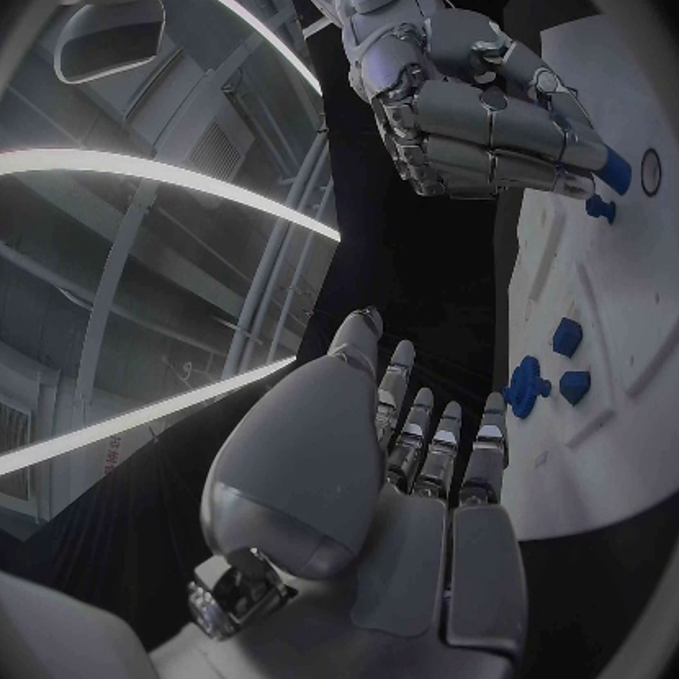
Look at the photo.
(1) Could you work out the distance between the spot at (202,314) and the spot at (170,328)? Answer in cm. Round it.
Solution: 36
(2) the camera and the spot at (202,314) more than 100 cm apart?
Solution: yep
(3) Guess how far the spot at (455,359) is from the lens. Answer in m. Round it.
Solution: 1.16
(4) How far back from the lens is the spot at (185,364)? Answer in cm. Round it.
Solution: 216
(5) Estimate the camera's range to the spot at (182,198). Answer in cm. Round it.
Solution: 170
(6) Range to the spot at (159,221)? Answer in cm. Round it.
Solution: 158
